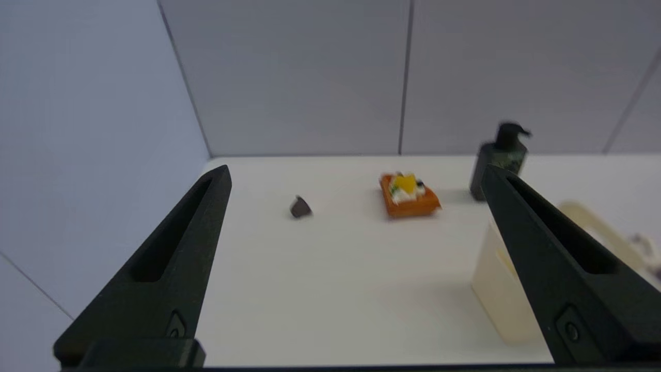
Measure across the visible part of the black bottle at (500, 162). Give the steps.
Actual span: about 6.7 cm
Edge pixels: (478, 155), (519, 169)
Span in the image = sqrt((519 - 478)^2 + (169 - 155)^2) = 43 px
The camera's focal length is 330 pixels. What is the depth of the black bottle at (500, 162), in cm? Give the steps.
Depth = focal length * actual span / span in the image = 330 * 6.7 / 43 = 51.4 cm
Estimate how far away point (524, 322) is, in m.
0.341
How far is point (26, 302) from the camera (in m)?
0.331
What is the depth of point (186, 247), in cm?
8.1
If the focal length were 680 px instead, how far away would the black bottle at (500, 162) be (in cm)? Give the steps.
Depth = focal length * actual span / span in the image = 680 * 6.7 / 43 = 106.0 cm
